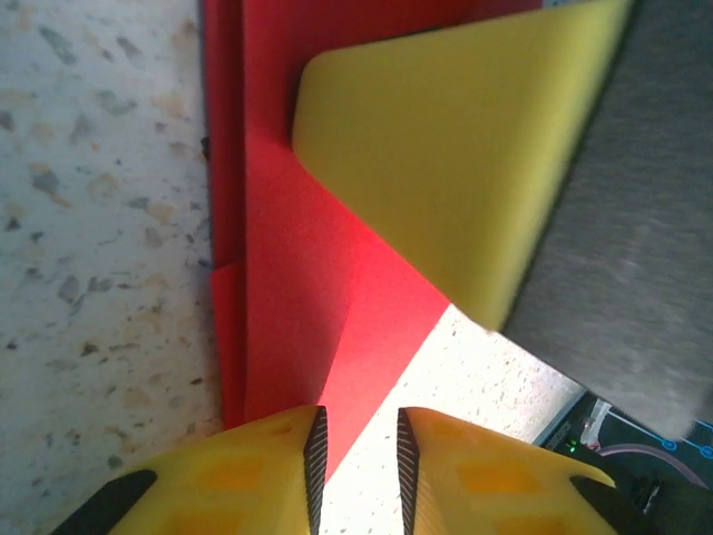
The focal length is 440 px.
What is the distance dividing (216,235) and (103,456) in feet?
0.131

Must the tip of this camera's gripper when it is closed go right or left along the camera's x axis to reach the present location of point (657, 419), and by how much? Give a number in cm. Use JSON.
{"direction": "right", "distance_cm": 3.6}

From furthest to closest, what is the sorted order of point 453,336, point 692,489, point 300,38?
point 692,489 > point 453,336 > point 300,38

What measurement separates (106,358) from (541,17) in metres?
0.069

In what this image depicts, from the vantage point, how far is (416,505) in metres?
0.069

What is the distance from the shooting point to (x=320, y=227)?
0.263 ft

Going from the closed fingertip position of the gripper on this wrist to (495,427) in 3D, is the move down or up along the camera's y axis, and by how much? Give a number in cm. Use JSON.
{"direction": "down", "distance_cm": 5.3}

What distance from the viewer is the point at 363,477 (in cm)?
14.0

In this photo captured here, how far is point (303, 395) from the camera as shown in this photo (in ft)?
0.316

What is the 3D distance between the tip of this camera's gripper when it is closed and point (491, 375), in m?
0.120

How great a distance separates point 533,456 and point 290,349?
0.156 ft

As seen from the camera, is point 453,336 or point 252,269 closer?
point 252,269

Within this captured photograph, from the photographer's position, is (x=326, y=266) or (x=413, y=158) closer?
(x=413, y=158)

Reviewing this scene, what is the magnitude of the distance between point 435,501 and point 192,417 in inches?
1.82

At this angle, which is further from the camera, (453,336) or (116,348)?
(453,336)

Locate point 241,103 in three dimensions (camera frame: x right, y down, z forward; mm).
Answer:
(-16, -23, 62)

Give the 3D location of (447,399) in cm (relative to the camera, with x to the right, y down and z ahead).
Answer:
(3.5, 5.1, 16.7)

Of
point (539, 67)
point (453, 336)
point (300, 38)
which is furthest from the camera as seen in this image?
point (453, 336)

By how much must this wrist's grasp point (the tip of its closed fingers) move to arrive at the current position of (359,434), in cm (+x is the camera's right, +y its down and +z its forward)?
(0.0, 1.4, 3.1)

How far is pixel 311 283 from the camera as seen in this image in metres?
0.084

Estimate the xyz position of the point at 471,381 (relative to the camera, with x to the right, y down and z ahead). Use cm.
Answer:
(4.8, 4.8, 17.9)

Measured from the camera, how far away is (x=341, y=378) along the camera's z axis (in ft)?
0.348

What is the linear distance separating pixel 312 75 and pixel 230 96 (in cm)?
1.2

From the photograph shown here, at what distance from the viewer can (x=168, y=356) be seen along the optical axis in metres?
0.070

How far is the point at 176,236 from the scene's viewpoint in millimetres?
64

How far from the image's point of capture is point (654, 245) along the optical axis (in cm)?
4.3
